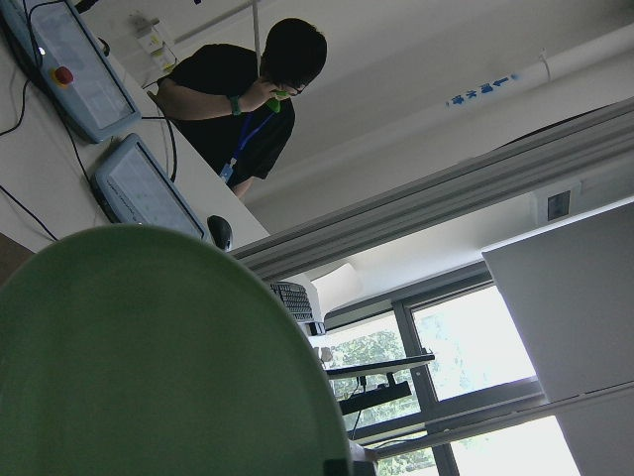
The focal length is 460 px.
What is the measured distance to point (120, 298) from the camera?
0.650ft

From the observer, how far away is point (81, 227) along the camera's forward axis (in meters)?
0.784

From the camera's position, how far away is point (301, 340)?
0.184 m

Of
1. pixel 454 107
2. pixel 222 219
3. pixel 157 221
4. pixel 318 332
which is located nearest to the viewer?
pixel 157 221

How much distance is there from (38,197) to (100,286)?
2.065 ft

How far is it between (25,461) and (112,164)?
0.778 metres

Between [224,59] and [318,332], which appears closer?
[224,59]

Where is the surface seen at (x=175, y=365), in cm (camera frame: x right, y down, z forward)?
(-6.0, 5.4, 19.6)

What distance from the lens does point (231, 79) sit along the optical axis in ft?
4.805

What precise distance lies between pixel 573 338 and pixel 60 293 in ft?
9.125

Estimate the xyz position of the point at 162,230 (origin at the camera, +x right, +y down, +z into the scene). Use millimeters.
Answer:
(-64, -4, 192)

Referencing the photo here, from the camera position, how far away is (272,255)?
56.2 centimetres

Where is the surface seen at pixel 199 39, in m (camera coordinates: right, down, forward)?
(-0.601, -1.027, 2.353)

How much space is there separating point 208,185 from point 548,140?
0.989 metres

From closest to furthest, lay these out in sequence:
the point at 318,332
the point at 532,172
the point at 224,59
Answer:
the point at 532,172, the point at 224,59, the point at 318,332

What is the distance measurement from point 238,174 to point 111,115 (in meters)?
0.746

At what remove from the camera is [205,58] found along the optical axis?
1477 millimetres

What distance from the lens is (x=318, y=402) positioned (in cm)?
17.9

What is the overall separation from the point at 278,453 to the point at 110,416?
7.3cm

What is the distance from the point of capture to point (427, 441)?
1.488m

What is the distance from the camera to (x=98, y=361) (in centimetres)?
19.6

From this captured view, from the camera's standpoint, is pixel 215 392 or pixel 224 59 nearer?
pixel 215 392

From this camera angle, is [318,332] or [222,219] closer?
[222,219]
